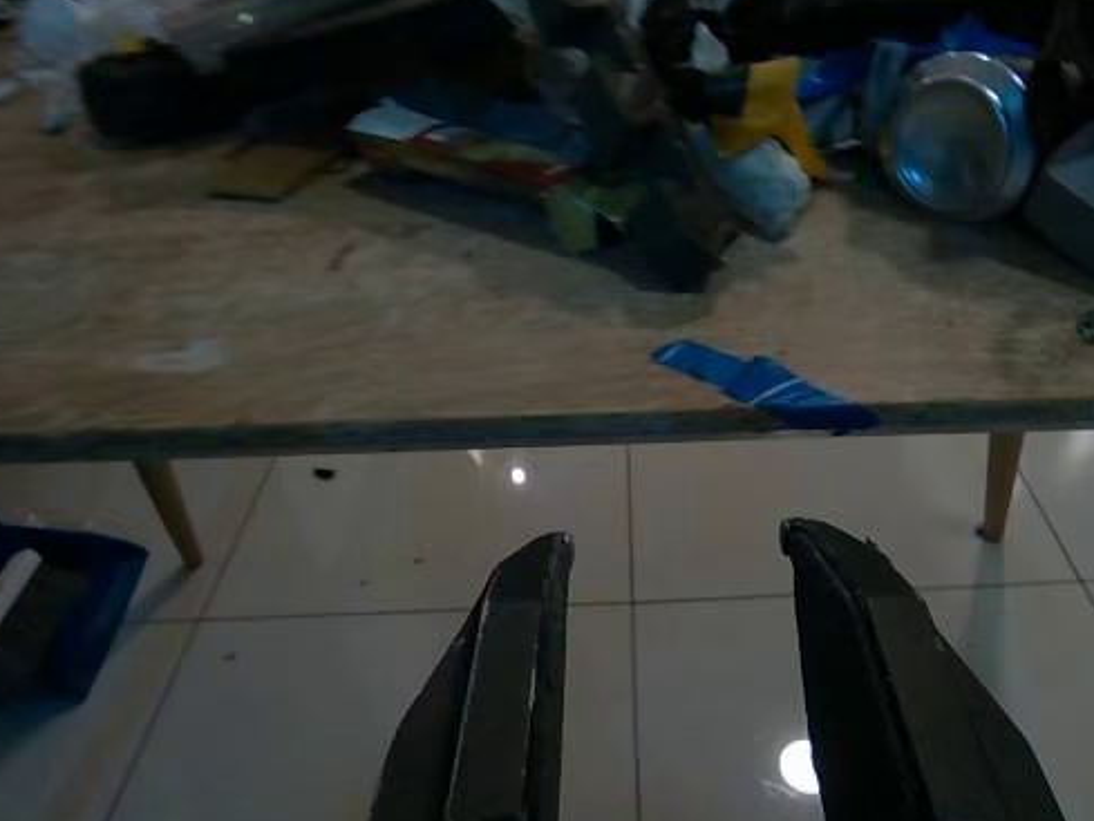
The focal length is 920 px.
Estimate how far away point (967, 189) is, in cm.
33.8
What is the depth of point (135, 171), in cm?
47.6
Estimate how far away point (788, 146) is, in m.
0.364
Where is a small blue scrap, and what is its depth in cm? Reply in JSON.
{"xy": [757, 381], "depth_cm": 27.7}
